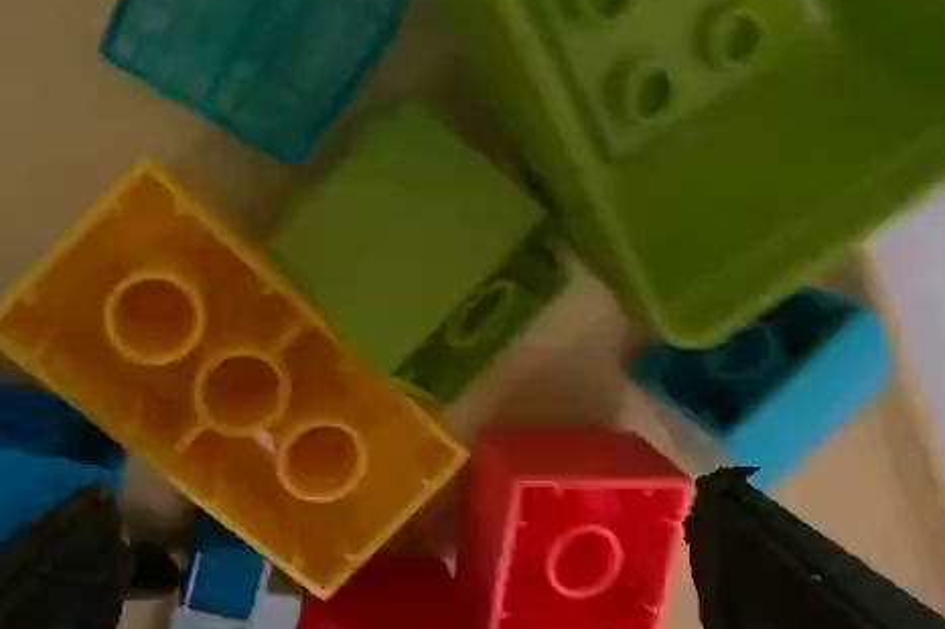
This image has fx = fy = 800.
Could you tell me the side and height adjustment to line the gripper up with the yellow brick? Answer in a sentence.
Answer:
For a straight-on approach to the yellow brick, shift the end effector 1.1 in left and 0.1 in up.
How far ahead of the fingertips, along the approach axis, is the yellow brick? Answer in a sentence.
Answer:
In the pointing direction, the distance still to close between the jaws and the yellow brick is 1.1 in.
